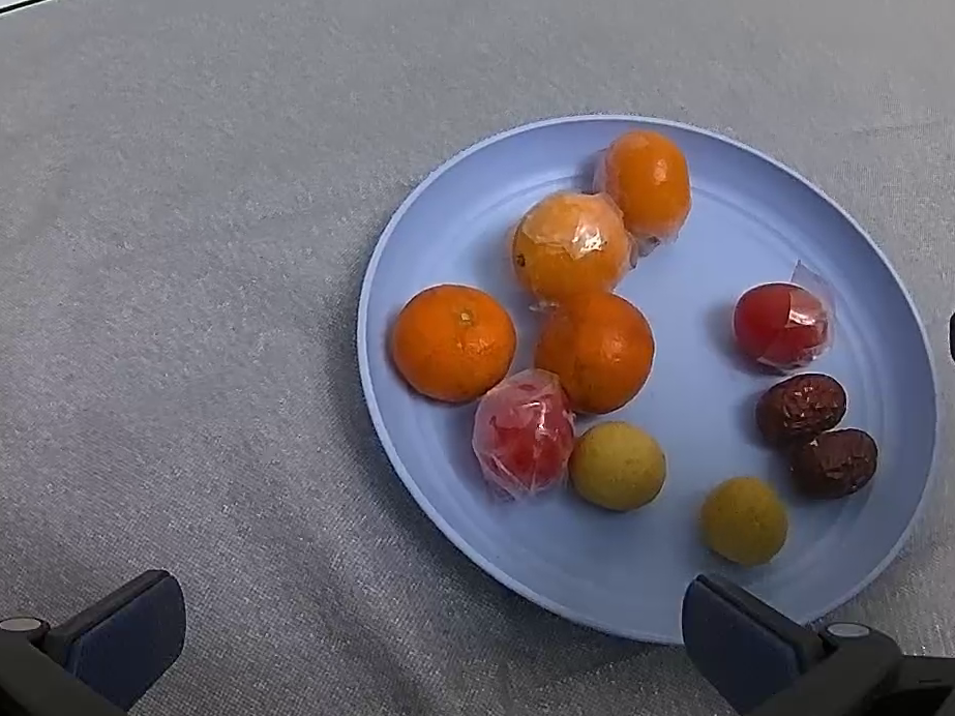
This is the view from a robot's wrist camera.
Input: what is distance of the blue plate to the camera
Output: 8.5 in
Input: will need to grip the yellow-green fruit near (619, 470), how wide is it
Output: 1.1 in
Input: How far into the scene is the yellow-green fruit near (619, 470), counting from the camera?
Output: 8.6 in
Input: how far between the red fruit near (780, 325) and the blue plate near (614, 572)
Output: 3.9 in
